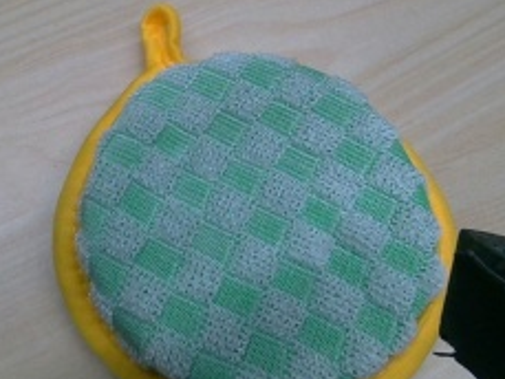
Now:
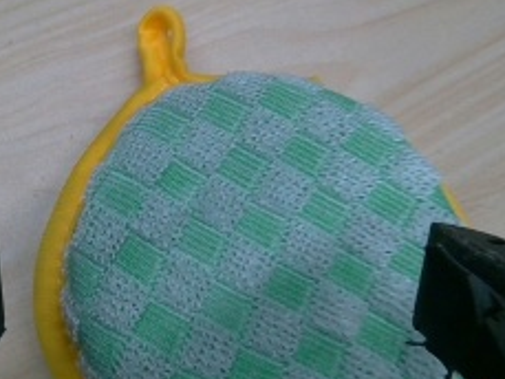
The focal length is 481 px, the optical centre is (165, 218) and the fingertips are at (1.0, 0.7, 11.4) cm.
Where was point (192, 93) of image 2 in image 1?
[184, 70]
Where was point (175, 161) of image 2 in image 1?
[169, 125]
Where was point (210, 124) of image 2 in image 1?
[199, 94]
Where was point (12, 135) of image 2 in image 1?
[35, 117]
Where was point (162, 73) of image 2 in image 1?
[161, 60]
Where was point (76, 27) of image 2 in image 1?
[89, 26]
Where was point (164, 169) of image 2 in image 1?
[160, 130]
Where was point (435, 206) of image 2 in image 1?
[393, 156]
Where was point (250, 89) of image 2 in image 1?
[233, 65]
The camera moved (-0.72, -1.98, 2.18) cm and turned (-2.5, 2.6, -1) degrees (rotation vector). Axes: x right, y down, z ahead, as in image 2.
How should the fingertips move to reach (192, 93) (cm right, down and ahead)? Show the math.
Match in image 1: (184, 70)
Lens distortion: small
Corrected for the turn = (184, 70) rotated by (2.5, -2.6, 1) degrees = (165, 47)
Parallax in y = 47 - 93 = -46 px
Pixels from centre = 47 - 218 = -171 px
Depth = (focal length × move down - pixels from centre × move ahead) / parallax = (481 × (-1.98) - (-171) × 2.18) / (-46) = (-952.38 - (-372.78)) / (-46) = -579.6 / (-46) = 12.6 cm
Right of the camera = (x - centre x) × depth / focal length = (192 - 165) × 12.6 / 481 = 0.7 cm
Down from the camera = (y - centre y) × depth / focal length = (93 - 218) × 12.6 / 481 = -3.3 cm
From the fingertips = (right, down, depth) - fingertips = (0.7, -3.3, 12.6) - (1.0, 0.7, 11.4) = (-0.3, -4.0, 1.2) cm
Between the fingers? no
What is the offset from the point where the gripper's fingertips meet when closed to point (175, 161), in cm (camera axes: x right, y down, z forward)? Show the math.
Match in image 1: (169, 125)
Lens distortion: small
Corrected for the turn = (169, 125) rotated by (2.5, -2.6, 1) degrees = (149, 103)
Parallax in y = 103 - 161 = -58 px
Pixels from centre = 103 - 218 = -115 px
Depth = (focal length × move down - pixels from centre × move ahead) / parallax = (481 × (-1.98) - (-115) × 2.18) / (-58) = (-952.38 - (-250.7)) / (-58) = -701.68 / (-58) = 12.1 cm
Right of the camera = (x - centre x) × depth / focal length = (175 - 165) × 12.1 / 481 = 0.3 cm
Down from the camera = (y - centre y) × depth / focal length = (161 - 218) × 12.1 / 481 = -1.4 cm
From the fingertips = (right, down, depth) - fingertips = (0.3, -1.4, 12.1) - (1.0, 0.7, 11.4) = (-0.7, -2.1, 0.7) cm
Between the fingers? no
